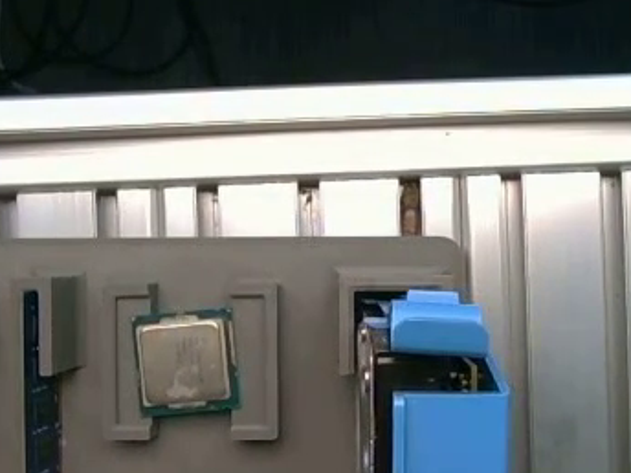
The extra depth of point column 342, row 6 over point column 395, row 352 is 39.8 inches.
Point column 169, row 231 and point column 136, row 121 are 1.8 inches apart.
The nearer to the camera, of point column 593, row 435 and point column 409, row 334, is point column 409, row 334.
